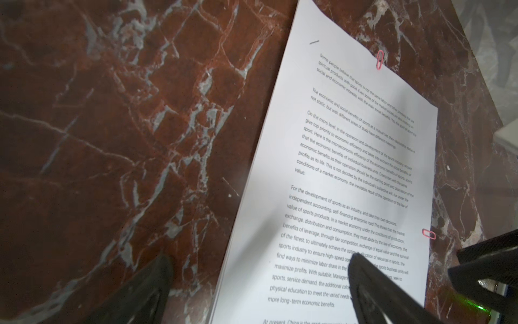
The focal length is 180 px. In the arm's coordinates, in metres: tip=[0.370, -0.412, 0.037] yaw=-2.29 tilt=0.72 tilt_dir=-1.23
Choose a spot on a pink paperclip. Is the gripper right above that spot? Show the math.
Pink paperclip: at (380, 52)
Where the gripper would land: (243, 250)
Offset right in the image ≈ 0.148 m
Offset up in the image ≈ 0.171 m
Image right, in the arm's axes = (cos(yaw), sin(yaw)) = (cos(-2.29), sin(-2.29)) = (-0.659, -0.752)
Image up, in the arm's axes = (-sin(yaw), cos(yaw)) = (0.752, -0.659)
Move = offset right × image right + offset up × image up = 0.148 × (-0.659, -0.752) + 0.171 × (0.752, -0.659) = (0.031, -0.224) m
Target = tip + move = (0.370, -0.412) + (0.031, -0.224) = (0.401, -0.636) m
Distance to move = √(0.031² + (-0.224)²) = 0.226 m
Lined up (within 0.02 m)? 0.226 ≥ 0.02, so no
